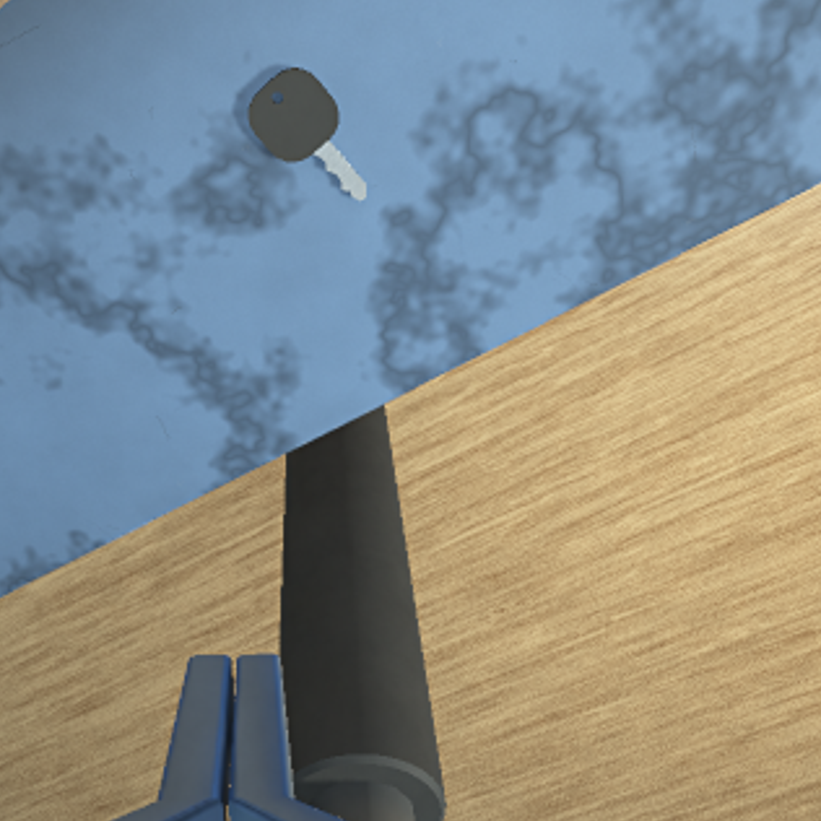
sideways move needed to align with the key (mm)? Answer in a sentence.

Lining my fingers up with the key takes a sideways move of 15 mm to the right.

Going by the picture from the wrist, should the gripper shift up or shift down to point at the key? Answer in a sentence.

Judging by the wrist camera, the tool tip reaches alignment with the key by moving up.

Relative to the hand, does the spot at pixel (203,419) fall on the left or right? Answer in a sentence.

The side of the gripper that the spot at pixel (203,419) is on is the left.

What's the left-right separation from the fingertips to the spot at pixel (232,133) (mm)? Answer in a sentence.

Relative to the jaws, the side-to-side position of the spot at pixel (232,133) is 9 mm to the left.

